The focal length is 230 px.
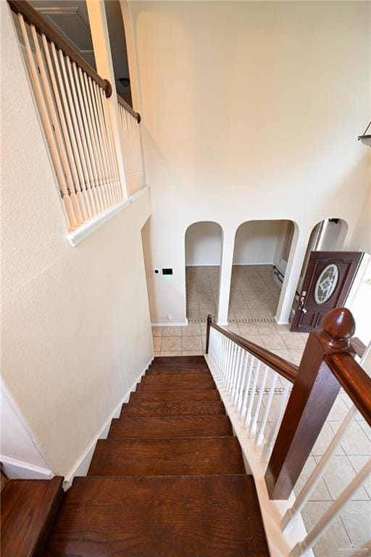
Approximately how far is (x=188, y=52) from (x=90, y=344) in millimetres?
3735

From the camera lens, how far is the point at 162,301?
4.75 meters

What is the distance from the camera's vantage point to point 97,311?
1.64 metres

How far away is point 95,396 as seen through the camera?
1642mm

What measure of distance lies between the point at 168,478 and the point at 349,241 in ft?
15.4

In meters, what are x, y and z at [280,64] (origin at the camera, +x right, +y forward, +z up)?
(1.27, 3.07, 2.84)

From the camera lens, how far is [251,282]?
258 inches

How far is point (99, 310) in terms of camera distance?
1.68 meters

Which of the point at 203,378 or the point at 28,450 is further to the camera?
the point at 203,378

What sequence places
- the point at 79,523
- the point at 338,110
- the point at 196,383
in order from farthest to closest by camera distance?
the point at 338,110, the point at 196,383, the point at 79,523

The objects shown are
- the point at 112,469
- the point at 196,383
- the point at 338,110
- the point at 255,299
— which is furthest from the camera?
the point at 255,299

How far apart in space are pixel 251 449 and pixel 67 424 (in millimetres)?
1055

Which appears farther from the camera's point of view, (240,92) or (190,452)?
(240,92)

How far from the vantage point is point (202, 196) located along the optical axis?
3.83 meters

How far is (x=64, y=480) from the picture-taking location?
3.98 feet

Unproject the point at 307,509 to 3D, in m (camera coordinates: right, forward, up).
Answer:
(1.13, 2.13, -2.13)

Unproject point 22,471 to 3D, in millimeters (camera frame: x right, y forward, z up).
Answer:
(-787, 1117, -934)

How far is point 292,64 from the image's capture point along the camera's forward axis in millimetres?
3074

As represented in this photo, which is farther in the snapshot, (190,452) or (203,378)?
(203,378)

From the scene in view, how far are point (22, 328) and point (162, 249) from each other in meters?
3.39

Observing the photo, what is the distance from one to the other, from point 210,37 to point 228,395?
4.25 metres

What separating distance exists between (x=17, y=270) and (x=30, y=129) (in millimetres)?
573

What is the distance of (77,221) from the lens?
4.68 ft
